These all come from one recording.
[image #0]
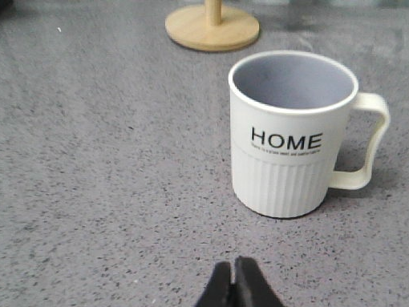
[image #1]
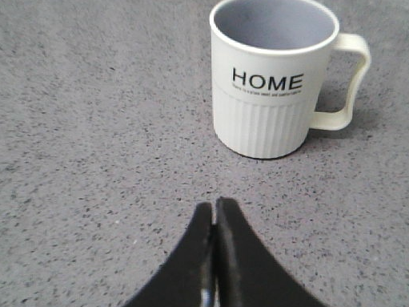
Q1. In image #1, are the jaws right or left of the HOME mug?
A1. left

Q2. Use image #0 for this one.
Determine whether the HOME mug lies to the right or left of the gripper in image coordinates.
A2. right

